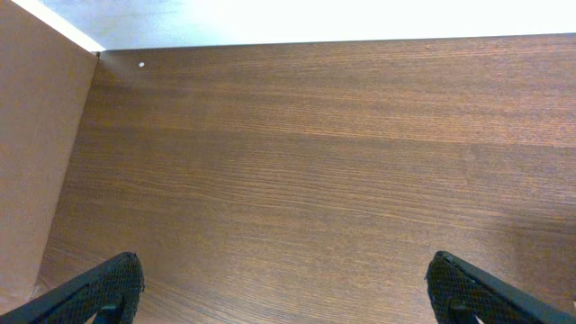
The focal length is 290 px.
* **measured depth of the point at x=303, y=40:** 18 in
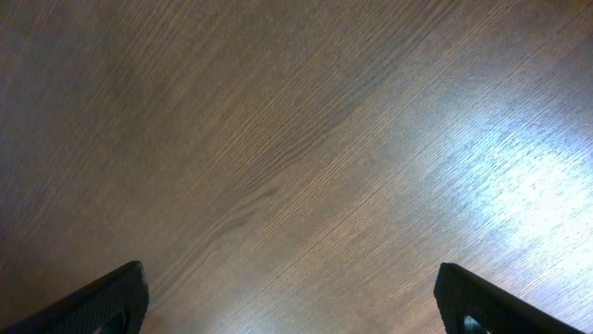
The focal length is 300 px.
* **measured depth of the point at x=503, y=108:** 11 in
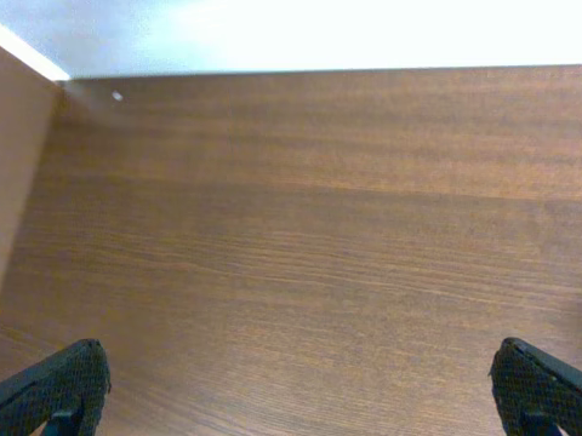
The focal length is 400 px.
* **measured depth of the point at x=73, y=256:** 20 in
